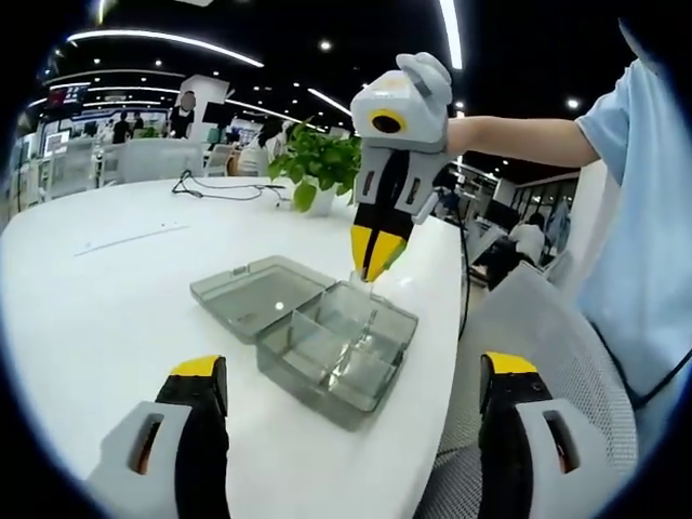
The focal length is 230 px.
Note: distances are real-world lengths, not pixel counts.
### dist pixel (523, 269) to pixel (387, 122)?
Roughly 34.8 cm.

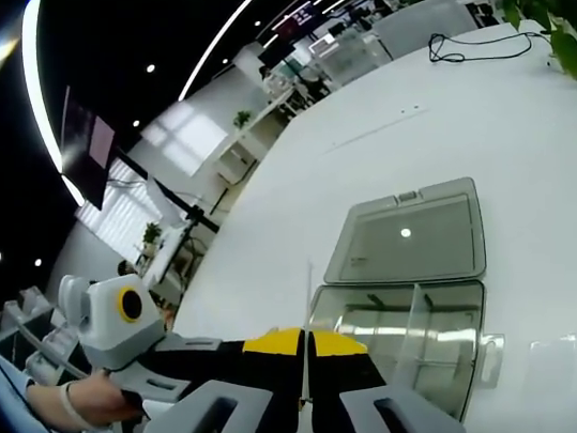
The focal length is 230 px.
### dist pixel (194, 68) to pixel (186, 170)?
Roughly 247.8 cm.

